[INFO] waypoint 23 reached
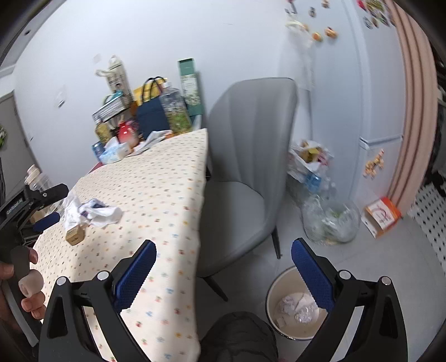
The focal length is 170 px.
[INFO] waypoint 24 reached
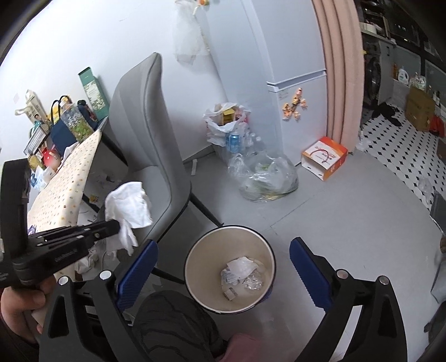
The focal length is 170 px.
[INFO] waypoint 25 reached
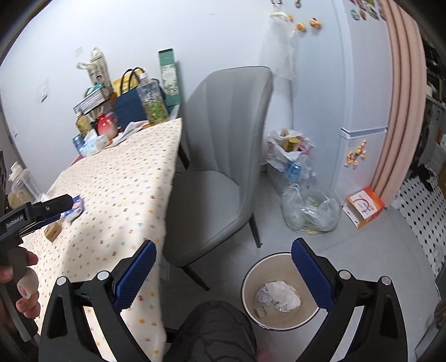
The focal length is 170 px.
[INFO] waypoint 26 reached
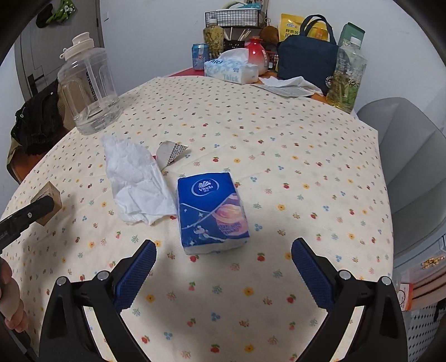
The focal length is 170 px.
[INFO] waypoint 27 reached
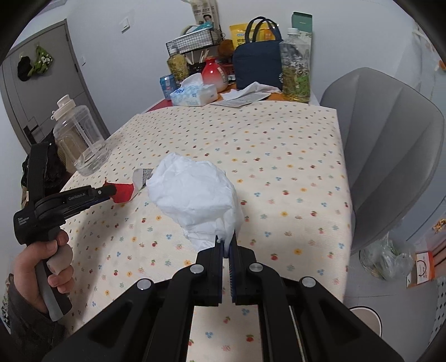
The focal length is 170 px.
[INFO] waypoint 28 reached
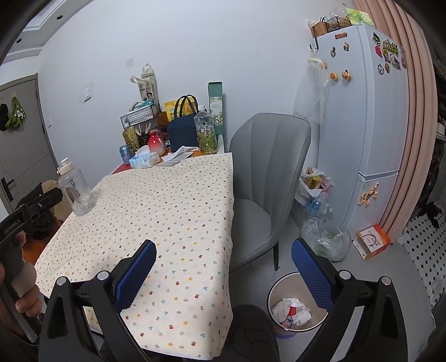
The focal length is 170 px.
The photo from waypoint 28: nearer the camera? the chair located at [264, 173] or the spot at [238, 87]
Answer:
The chair located at [264, 173]
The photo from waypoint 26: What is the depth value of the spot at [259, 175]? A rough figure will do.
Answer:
8in
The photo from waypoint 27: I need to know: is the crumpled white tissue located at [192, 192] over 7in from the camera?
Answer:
No
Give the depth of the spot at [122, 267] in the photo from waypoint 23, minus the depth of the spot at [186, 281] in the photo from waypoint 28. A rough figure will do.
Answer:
-8in
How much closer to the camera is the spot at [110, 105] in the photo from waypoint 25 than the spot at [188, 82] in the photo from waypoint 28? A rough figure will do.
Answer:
7in
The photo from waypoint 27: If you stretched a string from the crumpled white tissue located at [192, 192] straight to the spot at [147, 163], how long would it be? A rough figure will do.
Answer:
10in
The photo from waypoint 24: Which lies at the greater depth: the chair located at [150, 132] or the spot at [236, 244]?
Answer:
The spot at [236, 244]
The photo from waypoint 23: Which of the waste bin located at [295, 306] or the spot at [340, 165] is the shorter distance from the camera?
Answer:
The waste bin located at [295, 306]
